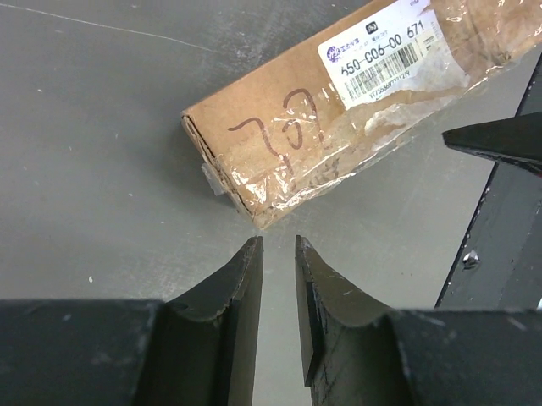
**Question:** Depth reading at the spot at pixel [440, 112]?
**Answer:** 19.0 centimeters.

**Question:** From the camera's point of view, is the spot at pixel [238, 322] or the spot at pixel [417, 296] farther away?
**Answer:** The spot at pixel [417, 296].

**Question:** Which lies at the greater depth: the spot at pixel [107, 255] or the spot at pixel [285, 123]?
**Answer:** The spot at pixel [107, 255].

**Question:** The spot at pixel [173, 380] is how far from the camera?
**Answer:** 4.1 centimeters.

